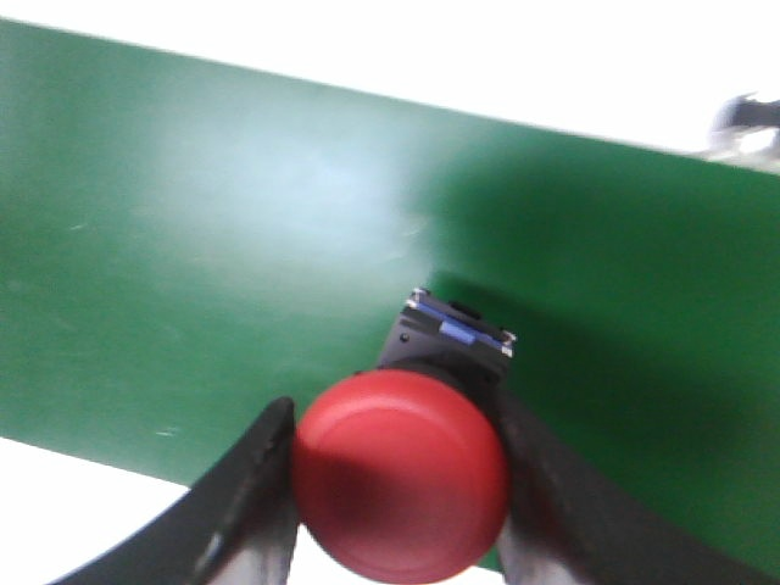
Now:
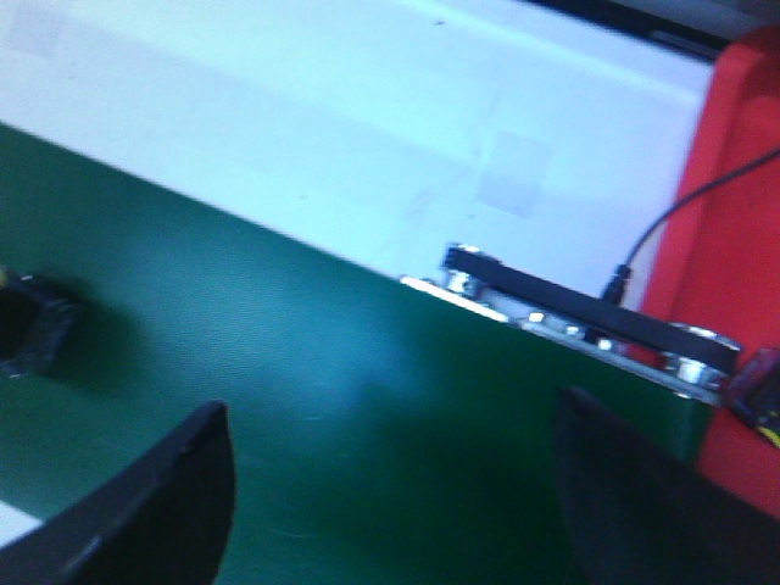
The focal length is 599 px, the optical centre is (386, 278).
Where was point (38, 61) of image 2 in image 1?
out of view
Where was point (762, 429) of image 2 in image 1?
out of view
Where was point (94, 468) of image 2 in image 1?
hidden
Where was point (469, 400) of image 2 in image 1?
out of view
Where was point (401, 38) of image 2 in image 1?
out of view
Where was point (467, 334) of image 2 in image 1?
out of view
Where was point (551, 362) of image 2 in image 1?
out of view
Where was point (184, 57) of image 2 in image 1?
out of view
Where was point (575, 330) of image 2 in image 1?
out of view
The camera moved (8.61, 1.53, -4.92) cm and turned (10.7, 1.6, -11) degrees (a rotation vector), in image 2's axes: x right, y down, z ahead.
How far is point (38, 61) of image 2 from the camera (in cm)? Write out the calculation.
In image 1: out of view, so can't triangulate
Estimated depth ≈ 33.5 cm
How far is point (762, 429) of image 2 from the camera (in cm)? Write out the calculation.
In image 1: out of view, so can't triangulate
Estimated depth ≈ 27.9 cm
